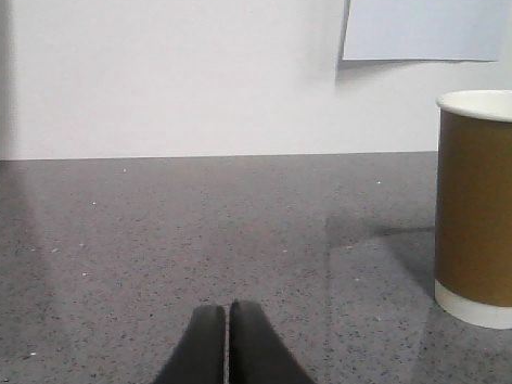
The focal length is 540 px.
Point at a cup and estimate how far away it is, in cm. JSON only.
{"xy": [501, 206], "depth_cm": 29.1}
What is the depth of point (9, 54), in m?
0.613
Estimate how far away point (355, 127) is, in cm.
67.1
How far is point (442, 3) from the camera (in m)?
0.613
